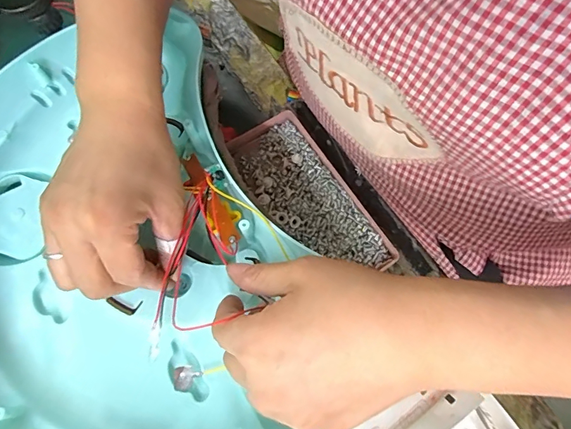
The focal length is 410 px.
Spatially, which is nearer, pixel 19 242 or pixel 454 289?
pixel 454 289

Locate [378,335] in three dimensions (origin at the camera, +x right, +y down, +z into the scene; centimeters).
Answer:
(4.2, 5.2, 18.1)

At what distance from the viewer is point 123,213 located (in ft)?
0.724

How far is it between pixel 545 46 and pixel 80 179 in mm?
222

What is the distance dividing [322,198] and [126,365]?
177mm

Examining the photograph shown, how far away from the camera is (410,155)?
0.795ft

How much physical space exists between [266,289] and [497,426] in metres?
0.191

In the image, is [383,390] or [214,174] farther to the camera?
[214,174]

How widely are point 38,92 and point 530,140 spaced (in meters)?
0.342

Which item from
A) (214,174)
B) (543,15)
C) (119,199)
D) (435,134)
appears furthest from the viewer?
(214,174)

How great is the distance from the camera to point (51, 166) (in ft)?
1.074

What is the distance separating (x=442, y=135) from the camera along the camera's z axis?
0.179m

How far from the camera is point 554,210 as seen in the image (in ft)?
0.555

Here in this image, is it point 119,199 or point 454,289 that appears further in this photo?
point 119,199

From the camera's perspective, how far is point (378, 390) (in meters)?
0.187

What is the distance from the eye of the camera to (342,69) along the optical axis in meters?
0.212

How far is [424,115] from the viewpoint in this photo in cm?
17.8

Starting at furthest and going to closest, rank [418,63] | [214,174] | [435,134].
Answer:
[214,174]
[435,134]
[418,63]

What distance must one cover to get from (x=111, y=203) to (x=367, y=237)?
7.27 inches

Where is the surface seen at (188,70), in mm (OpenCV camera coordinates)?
(-76, -116, 326)

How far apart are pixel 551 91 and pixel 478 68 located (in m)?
0.026

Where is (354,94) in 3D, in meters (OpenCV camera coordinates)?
(0.040, -0.070, 0.228)

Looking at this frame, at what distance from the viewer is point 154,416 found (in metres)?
0.255
